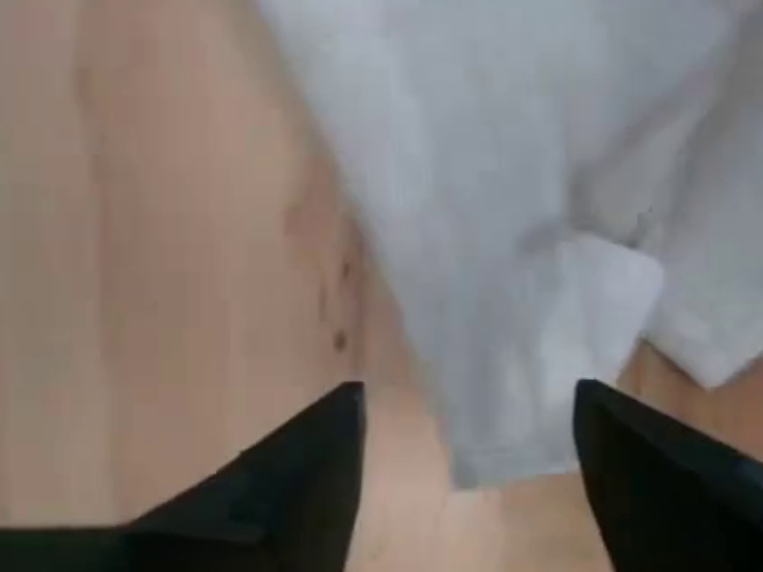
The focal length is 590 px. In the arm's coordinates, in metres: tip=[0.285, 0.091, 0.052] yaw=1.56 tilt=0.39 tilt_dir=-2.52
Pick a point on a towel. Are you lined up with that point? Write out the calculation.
Towel: pixel (634, 149)
Where the gripper would land: (506, 362)
Offset right in the image ≈ 0.034 m
Offset up in the image ≈ 0.060 m
Image right, in the arm's axes = (cos(yaw), sin(yaw)) = (cos(1.56), sin(1.56)) = (0.011, 1.000)
Image up, in the arm's axes = (-sin(yaw), cos(yaw)) = (-1.000, 0.011)
Move = offset right · image right + offset up · image up = 0.034 · (0.011, 1.000) + 0.060 · (-1.000, 0.011) = (-0.060, 0.035) m
New position = tip + move = (0.285, 0.091) + (-0.060, 0.035) = (0.225, 0.126) m
Distance to move = √((-0.060)² + 0.035²) = 0.069 m
Lined up (within 0.02 m)? 0.069 ≥ 0.02, so no
